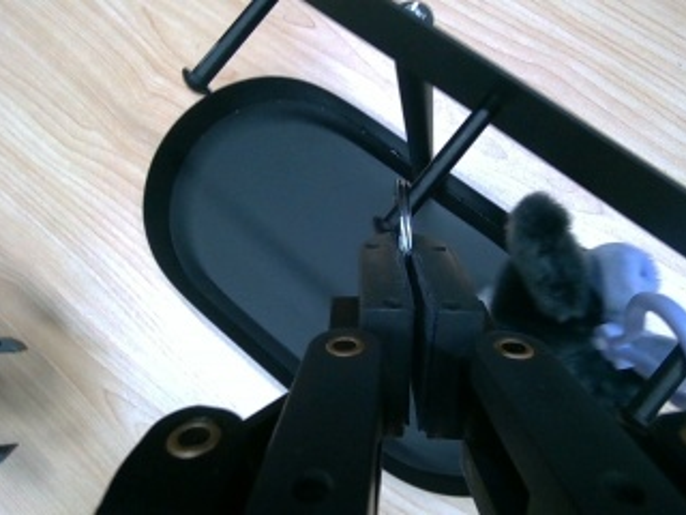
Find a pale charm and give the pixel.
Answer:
(663, 322)

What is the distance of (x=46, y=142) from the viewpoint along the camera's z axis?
353 millimetres

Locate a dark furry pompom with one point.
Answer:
(541,252)

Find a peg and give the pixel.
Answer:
(446, 157)

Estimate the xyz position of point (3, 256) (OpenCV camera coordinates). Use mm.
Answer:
(-245, -1, 346)

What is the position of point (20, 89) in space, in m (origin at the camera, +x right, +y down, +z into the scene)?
(-0.246, -0.129, 0.364)

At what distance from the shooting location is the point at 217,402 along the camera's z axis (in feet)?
0.985

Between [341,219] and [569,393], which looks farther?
[341,219]

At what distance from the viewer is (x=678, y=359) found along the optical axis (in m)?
0.074

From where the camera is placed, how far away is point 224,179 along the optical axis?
320mm

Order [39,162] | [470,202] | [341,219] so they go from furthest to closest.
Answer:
[39,162]
[341,219]
[470,202]

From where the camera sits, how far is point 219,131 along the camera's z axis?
325mm

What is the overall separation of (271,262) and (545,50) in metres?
0.223

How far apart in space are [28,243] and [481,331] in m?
0.365

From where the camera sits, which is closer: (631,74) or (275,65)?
(631,74)

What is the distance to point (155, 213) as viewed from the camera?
31.5 centimetres

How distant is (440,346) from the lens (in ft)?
0.254

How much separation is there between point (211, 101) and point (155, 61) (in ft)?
0.262

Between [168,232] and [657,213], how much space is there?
0.291 metres

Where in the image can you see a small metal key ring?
(404, 222)

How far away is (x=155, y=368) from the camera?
12.26 inches
